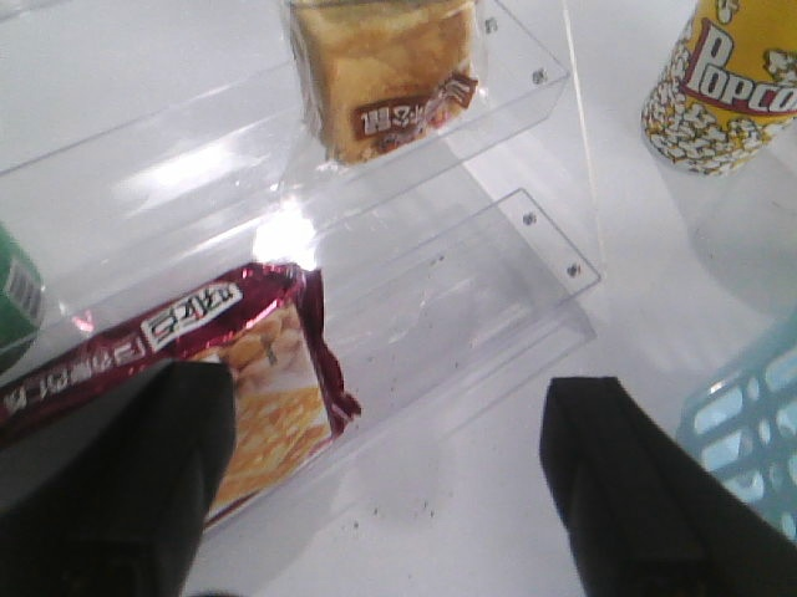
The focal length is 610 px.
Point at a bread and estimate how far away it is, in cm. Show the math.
Position in the image: (380, 75)
Opposite edges: (300, 83), (477, 77)
Apparent span = √((477 − 300)² + (83 − 77)²) = 177 px
True span ≈ 8.2 cm
Depth = focal length × true span / apparent span = 610 × 8.2 / 177 = 28.3 cm
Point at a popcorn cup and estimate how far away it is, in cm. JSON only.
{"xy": [729, 87], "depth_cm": 39.2}
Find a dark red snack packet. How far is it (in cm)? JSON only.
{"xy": [269, 393], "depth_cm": 26.6}
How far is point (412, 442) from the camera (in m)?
0.348
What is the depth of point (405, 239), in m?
0.414
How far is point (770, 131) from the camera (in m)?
0.415
